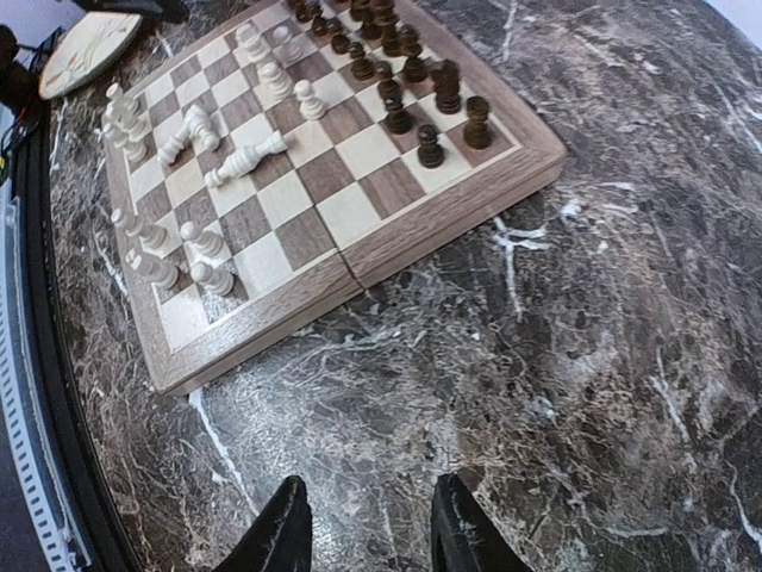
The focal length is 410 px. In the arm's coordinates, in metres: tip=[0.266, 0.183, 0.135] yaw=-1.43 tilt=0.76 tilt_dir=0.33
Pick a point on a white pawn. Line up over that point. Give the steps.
White pawn: pixel (218, 280)
Where the gripper would land: (411, 448)
Offset right in the picture ≈ -0.102 m
Offset up in the picture ≈ 0.090 m
Picture right, in the arm's axes = (cos(yaw), sin(yaw)) = (cos(-1.43), sin(-1.43)) = (0.140, -0.990)
Picture up, in the arm's axes = (-sin(yaw), cos(yaw)) = (0.990, 0.140)
Move = offset right × picture right + offset up × picture up = -0.102 × (0.140, -0.990) + 0.090 × (0.990, 0.140) = (0.075, 0.114) m
New position = tip + move = (0.266, 0.183) + (0.075, 0.114) = (0.341, 0.297) m
Distance to move = √(0.075² + 0.114²) = 0.136 m
Already lined up (within 0.02 m)? 0.136 ≥ 0.02, so no
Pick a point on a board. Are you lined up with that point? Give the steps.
Board: pixel (331, 215)
Where the gripper would land: (411, 448)
Offset right in the picture ≈ -0.039 m
Offset up in the picture ≈ 0.128 m
Picture right, in the arm's axes = (cos(yaw), sin(yaw)) = (cos(-1.43), sin(-1.43)) = (0.140, -0.990)
Picture up, in the arm's axes = (-sin(yaw), cos(yaw)) = (0.990, 0.140)
Move = offset right × picture right + offset up × picture up = -0.039 × (0.140, -0.990) + 0.128 × (0.990, 0.140) = (0.121, 0.057) m
New position = tip + move = (0.266, 0.183) + (0.121, 0.057) = (0.387, 0.240) m
Distance to move = √(0.121² + 0.057²) = 0.134 m
Lined up (within 0.02 m)? 0.134 ≥ 0.02, so no
